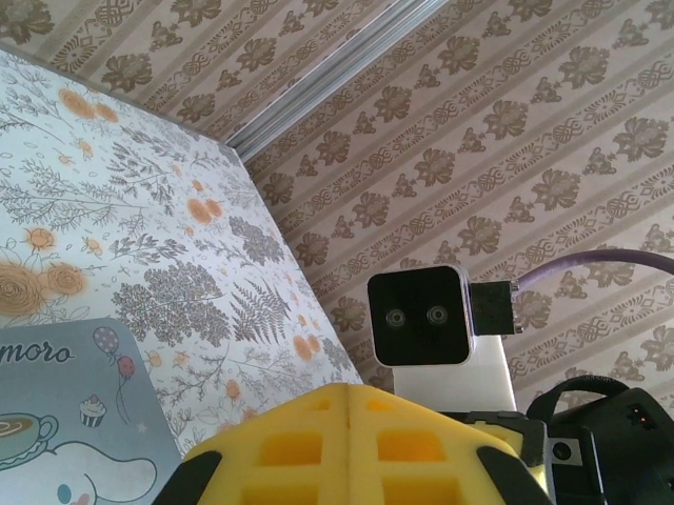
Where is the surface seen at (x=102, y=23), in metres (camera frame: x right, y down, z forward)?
(-0.280, -0.270, 0.477)

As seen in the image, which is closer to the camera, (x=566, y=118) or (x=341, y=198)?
(x=566, y=118)

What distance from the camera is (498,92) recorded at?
0.68 m

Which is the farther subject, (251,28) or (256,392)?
(251,28)

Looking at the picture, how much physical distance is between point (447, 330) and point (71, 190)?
14.92 inches

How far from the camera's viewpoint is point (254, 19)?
0.59 m

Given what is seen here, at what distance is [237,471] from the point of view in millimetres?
59

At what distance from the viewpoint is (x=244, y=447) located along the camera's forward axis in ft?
0.21

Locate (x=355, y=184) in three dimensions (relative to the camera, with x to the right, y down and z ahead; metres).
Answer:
(0.027, -0.127, 0.759)

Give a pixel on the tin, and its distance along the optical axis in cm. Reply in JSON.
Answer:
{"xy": [74, 422], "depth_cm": 20.0}

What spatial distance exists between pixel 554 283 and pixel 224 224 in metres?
0.51

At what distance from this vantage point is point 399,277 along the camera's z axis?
0.18 metres

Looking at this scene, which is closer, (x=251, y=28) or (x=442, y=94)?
(x=251, y=28)

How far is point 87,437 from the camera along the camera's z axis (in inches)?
7.94

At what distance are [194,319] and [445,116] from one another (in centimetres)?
53.1

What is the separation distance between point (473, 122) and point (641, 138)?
246 mm

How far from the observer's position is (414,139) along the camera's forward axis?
72.3cm

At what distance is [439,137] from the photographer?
2.325 ft
